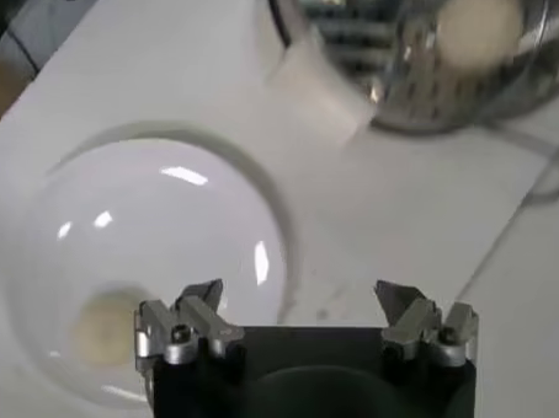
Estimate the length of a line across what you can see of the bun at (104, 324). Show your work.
Physical size: about 8.2 cm
Endpoints: (104, 295), (104, 366)
Apparent size = 366 - 295 = 71 px
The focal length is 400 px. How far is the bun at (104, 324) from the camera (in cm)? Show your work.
Depth = focal length * physical size / apparent size = 400 * 8.2 / 71 = 46.2 cm
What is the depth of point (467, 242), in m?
0.554
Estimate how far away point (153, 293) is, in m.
0.486
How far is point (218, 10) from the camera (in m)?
0.485
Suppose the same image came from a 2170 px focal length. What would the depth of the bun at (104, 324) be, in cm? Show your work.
Depth = focal length * physical size / apparent size = 2170 * 8.2 / 71 = 250.6 cm
